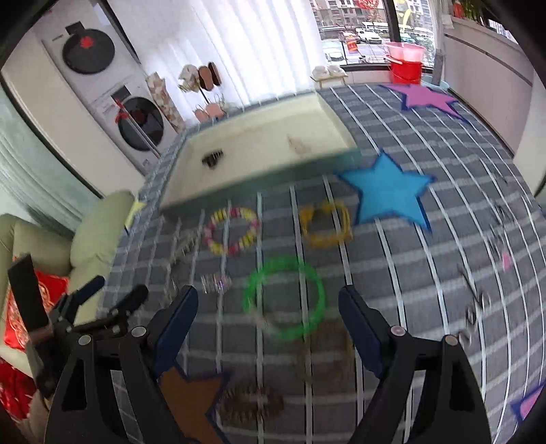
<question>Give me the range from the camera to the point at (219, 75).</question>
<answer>~144.1 centimeters</answer>
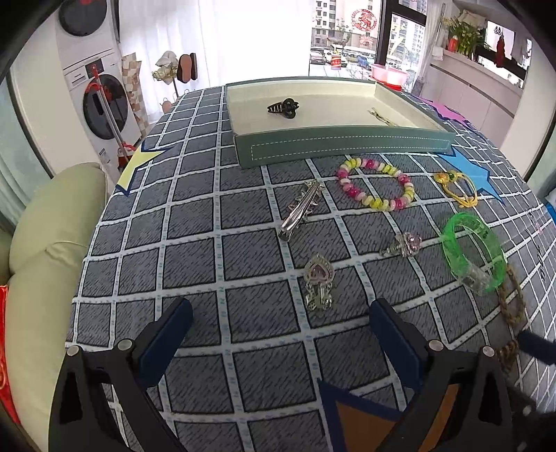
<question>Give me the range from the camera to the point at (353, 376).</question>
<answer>~9.1 centimeters</answer>
